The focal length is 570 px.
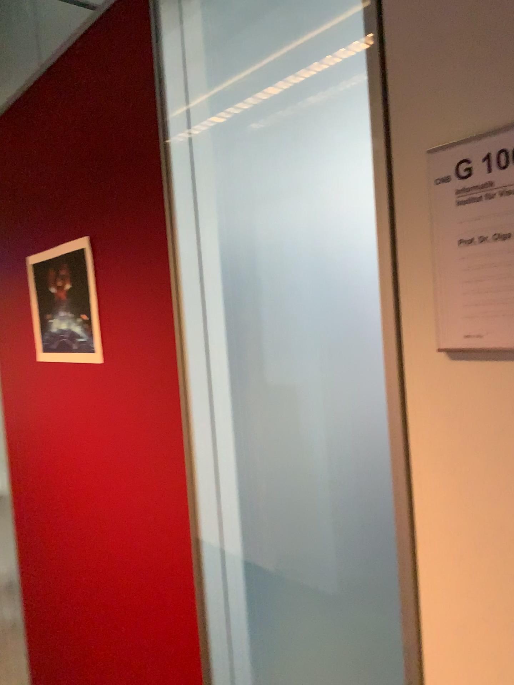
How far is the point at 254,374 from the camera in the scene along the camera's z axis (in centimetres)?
105

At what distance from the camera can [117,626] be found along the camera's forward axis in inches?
50.9

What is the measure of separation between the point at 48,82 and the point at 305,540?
3.94 feet

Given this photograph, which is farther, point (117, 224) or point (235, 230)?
point (117, 224)

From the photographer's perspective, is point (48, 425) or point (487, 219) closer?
point (487, 219)

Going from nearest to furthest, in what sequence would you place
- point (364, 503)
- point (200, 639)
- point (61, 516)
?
point (364, 503)
point (200, 639)
point (61, 516)

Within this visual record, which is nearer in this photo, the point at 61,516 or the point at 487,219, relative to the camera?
the point at 487,219

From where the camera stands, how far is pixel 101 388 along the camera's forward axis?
4.11 ft

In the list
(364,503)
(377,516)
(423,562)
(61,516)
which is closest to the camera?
(423,562)

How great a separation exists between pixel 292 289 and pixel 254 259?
0.13 m

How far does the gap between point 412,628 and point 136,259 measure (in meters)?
0.77

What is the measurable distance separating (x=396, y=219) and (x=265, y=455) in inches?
21.9

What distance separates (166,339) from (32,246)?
61 cm

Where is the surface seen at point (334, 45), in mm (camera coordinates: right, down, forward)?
(115, -423, 831)

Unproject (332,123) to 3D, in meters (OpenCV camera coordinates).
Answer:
(0.10, -0.28, 0.76)

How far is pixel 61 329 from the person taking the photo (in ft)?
4.66

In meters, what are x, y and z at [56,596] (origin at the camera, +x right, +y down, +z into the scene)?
(-0.54, 0.71, 1.54)

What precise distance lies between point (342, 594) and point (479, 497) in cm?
39

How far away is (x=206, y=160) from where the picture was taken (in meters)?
1.03

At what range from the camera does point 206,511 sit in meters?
1.04

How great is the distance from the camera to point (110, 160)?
1144 millimetres

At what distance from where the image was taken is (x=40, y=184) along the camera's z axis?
4.77 feet

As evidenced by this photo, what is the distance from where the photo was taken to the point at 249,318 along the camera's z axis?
41.2 inches
